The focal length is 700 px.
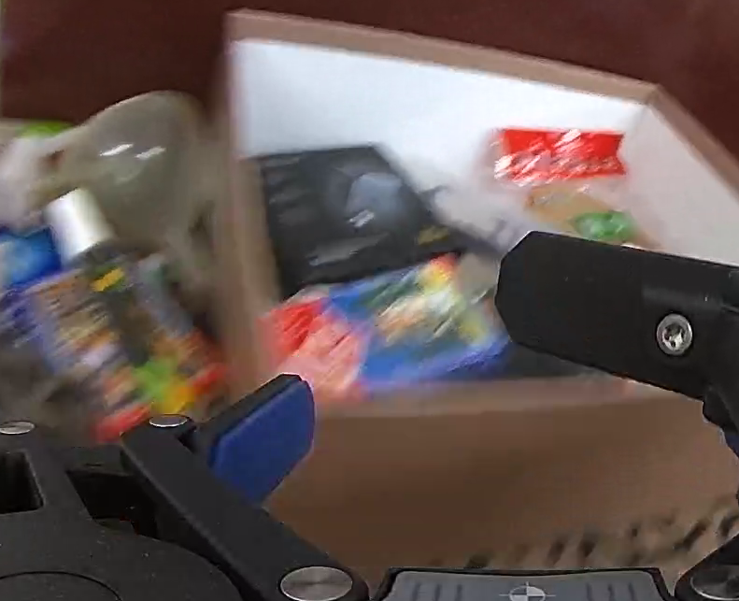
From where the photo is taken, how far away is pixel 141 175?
0.360 metres

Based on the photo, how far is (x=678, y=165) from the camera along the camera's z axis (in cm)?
43.7

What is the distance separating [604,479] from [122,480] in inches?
8.59

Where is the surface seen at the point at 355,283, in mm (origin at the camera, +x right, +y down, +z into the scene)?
(-7, -8, 327)

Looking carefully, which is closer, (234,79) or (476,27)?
(234,79)

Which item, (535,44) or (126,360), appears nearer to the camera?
(126,360)

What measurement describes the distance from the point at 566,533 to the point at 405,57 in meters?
0.284

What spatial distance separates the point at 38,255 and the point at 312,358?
154 mm

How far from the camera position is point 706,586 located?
2.37 inches

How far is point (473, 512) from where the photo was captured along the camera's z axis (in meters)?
0.253

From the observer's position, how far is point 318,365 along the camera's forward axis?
0.288 metres

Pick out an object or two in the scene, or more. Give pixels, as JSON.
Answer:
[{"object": "clear round bulb", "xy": [139, 150]}]

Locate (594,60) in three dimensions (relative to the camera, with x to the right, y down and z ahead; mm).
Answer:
(153, -166, 445)

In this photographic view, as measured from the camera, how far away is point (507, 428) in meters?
0.212

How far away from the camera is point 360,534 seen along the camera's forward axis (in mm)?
244

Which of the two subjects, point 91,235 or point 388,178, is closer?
point 91,235

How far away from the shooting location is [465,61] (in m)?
0.417

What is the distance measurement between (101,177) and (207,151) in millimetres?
61
